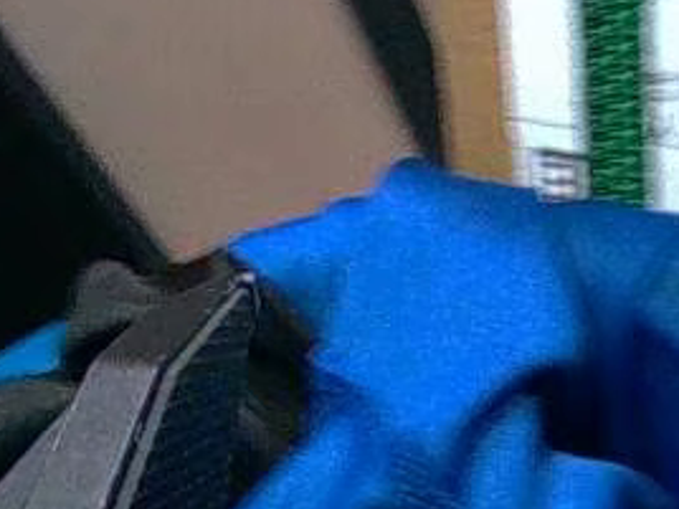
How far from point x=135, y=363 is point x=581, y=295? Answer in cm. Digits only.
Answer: 9.2
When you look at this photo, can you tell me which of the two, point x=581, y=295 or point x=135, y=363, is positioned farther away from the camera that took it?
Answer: point x=581, y=295
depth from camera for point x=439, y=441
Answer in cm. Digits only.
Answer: 14.4
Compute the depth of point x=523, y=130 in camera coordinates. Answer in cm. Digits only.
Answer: 19.6
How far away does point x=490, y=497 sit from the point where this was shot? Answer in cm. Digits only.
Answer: 14.3
